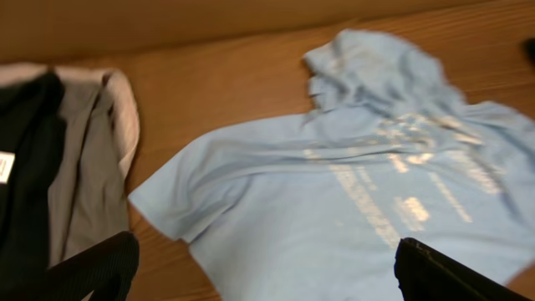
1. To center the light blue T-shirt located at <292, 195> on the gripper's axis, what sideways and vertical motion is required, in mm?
38 mm right; 172 mm down
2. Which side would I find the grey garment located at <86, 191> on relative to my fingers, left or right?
Left
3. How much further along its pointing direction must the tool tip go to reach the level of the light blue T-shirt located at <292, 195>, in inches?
10.8 in
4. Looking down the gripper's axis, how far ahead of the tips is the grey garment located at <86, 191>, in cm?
18.9 cm
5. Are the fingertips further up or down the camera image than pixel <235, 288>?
Up
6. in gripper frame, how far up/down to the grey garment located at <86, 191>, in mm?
107 mm down
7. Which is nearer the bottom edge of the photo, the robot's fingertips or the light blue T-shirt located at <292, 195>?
The robot's fingertips
